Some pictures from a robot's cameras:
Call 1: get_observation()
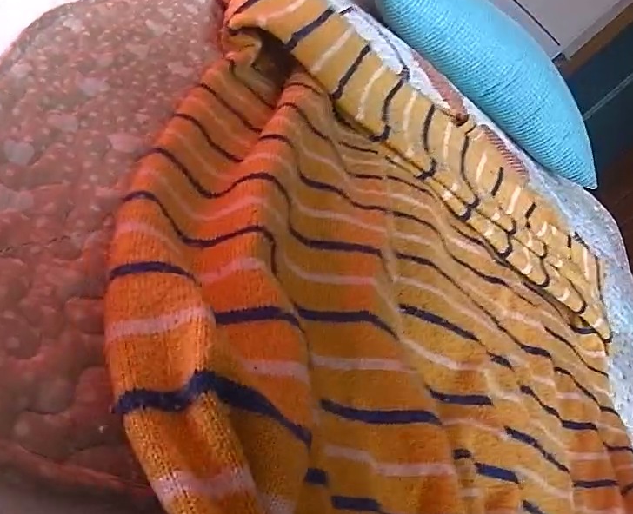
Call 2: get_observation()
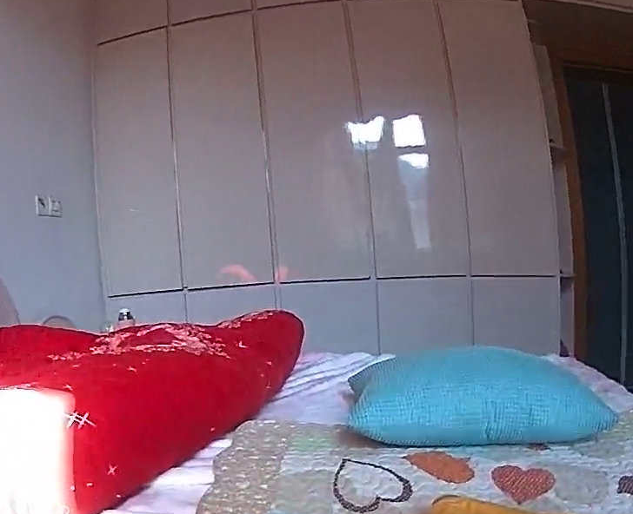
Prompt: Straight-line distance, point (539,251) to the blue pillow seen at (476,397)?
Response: 1703 millimeters

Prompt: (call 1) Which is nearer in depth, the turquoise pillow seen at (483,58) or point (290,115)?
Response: Point (290,115)

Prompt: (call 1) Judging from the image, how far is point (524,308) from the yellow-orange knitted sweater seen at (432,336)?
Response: 121 millimeters

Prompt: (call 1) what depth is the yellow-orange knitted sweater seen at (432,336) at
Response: 253 millimeters

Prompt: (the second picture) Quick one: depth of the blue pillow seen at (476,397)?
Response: 756 millimeters

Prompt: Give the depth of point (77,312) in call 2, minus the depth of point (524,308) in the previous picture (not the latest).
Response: 1890 millimeters

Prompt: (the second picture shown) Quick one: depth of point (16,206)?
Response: 1831 millimeters

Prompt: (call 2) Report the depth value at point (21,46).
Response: 1886 millimeters

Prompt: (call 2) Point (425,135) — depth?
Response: 2305 millimeters

